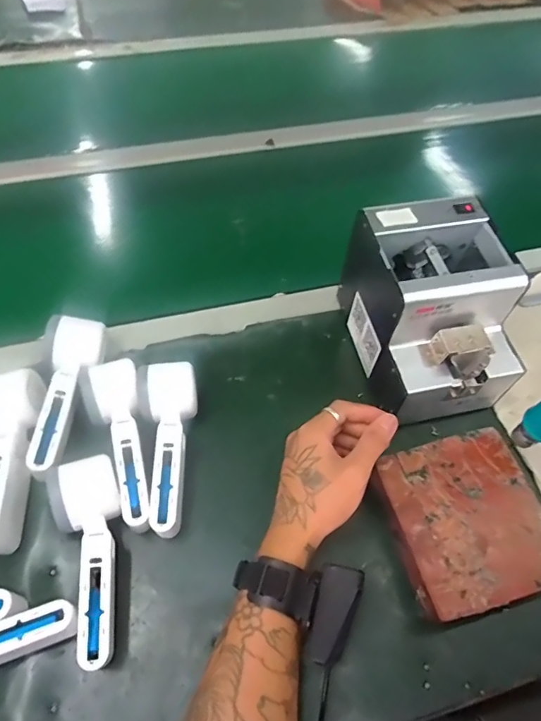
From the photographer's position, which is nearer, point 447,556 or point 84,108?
point 447,556

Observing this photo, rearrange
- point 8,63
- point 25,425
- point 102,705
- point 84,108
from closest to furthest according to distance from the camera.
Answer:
1. point 102,705
2. point 25,425
3. point 8,63
4. point 84,108

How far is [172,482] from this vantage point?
432mm

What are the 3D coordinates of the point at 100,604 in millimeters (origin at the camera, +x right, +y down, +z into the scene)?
(-134, 192, 378)

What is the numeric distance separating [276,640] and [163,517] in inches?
5.36

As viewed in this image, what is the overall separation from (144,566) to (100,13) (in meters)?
1.284

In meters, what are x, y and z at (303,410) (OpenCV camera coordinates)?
(0.036, 0.055, 0.525)

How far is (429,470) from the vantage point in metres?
0.446

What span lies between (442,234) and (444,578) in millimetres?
317

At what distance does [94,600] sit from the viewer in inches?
14.95

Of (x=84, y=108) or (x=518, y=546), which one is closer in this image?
(x=518, y=546)

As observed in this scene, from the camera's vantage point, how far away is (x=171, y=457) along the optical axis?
17.46 inches

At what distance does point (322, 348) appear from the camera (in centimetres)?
57.0

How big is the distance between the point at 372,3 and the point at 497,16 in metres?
0.396

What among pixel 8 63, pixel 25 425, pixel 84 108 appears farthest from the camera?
pixel 84 108

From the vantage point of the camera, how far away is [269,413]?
0.515 m

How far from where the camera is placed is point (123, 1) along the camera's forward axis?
45.72 inches

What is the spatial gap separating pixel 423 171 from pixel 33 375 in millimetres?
796

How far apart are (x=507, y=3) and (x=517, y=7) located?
0.101 ft

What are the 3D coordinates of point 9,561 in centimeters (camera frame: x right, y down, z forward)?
(-23.0, 17.7, 42.5)

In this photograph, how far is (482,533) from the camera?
417 mm

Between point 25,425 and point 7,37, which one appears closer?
point 25,425

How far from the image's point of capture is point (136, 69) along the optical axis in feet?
3.117
